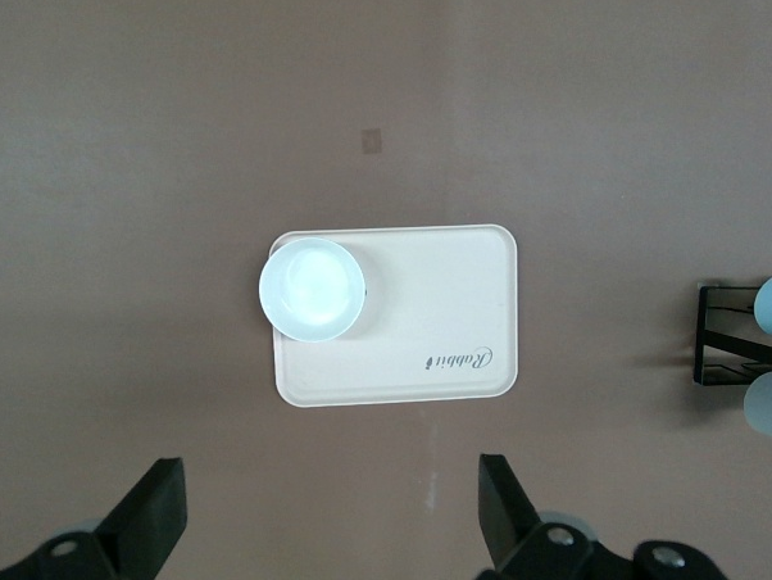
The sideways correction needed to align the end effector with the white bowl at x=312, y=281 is 0.055 metres left.
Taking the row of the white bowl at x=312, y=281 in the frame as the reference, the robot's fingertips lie below it.
